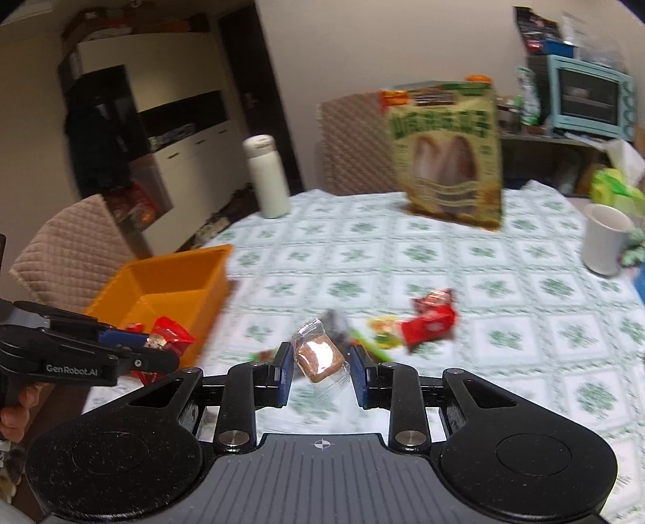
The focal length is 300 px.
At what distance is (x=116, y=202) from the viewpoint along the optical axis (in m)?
1.95

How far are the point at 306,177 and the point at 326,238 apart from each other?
1107mm

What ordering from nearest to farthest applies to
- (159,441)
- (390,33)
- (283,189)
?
(159,441)
(283,189)
(390,33)

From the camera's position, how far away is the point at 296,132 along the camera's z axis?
1387mm

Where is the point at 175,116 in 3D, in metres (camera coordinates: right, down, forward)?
(-1.303, -1.439, 2.164)

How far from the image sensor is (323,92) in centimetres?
121.4

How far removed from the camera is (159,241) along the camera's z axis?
2.07 meters

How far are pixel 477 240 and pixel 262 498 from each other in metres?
0.49

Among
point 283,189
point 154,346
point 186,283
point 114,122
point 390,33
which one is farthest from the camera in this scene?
point 114,122

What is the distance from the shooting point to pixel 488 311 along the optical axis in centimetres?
32.5

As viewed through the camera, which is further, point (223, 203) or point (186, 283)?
point (223, 203)

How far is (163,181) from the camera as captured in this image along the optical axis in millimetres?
2036

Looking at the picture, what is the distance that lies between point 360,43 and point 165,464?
4.798 feet

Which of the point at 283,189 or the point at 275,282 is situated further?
the point at 283,189

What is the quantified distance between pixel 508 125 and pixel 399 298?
93.2 cm

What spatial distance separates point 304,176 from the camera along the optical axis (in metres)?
1.54

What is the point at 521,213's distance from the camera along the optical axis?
1.576ft

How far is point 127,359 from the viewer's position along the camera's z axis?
181 millimetres

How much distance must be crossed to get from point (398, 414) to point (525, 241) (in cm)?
47.8

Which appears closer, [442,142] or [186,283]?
[442,142]

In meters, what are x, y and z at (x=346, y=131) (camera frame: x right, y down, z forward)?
(0.098, -0.597, 1.115)

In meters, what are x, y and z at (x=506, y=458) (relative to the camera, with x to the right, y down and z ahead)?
(0.037, 0.036, 0.044)

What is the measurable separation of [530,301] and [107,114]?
103.95 inches
